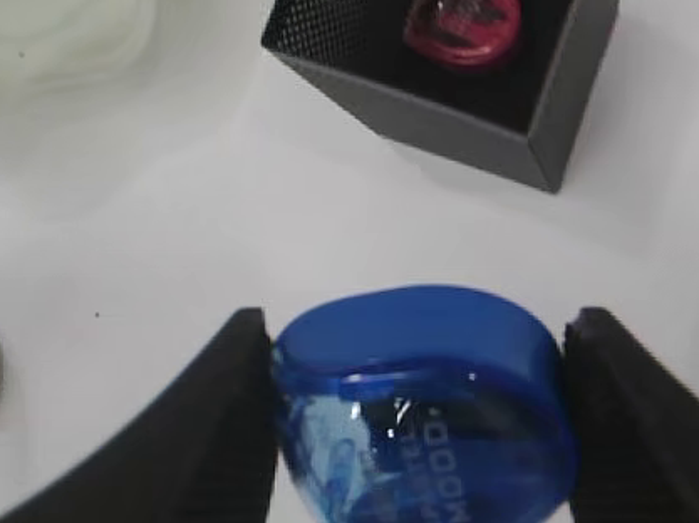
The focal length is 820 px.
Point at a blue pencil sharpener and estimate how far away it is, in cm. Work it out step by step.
Location: (426, 438)
Opposite edges: (282, 447), (562, 402)
Size in pixels = sqrt((562 - 282)^2 + (447 - 402)^2) = 284 px
Real size: about 3.7 cm
Distance = focal length * real size / size in pixels = 820 * 3.7 / 284 = 10.7 cm
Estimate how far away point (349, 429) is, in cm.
10.5
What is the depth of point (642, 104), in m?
0.288
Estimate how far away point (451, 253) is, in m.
0.293
